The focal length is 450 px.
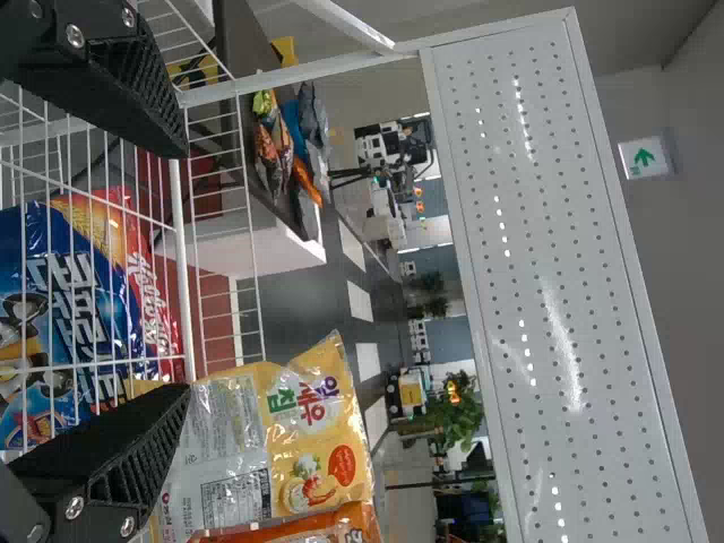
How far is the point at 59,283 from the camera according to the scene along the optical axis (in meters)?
0.438

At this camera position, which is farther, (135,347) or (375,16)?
(375,16)

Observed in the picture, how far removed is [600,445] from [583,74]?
412 millimetres

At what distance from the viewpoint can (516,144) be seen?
0.512m

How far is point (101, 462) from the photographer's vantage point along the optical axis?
10.8cm

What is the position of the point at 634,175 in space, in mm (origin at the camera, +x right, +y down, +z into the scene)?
(1535, -536, 2543)

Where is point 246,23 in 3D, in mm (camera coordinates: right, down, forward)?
(-421, -859, 1541)

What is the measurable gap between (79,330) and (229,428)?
185 millimetres

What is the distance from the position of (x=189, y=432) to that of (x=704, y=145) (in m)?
2.721

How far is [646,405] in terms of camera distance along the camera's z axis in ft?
1.486

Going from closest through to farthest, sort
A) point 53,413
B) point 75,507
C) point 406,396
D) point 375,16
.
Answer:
1. point 75,507
2. point 53,413
3. point 375,16
4. point 406,396

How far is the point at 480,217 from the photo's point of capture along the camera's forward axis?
0.506m

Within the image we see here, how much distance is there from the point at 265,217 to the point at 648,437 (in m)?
1.576

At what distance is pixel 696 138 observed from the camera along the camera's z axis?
228.3cm

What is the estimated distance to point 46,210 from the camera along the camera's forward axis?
424 millimetres

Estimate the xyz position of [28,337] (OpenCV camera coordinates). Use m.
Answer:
(-0.337, 0.069, 0.440)

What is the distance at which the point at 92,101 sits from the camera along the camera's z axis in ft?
0.370

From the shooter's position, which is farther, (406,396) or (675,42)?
(406,396)

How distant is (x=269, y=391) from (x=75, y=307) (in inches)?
8.48

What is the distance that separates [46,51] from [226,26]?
152.7 centimetres

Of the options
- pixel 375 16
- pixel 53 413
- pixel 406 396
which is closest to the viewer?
pixel 53 413

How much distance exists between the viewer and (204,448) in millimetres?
427

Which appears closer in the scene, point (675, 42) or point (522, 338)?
point (522, 338)
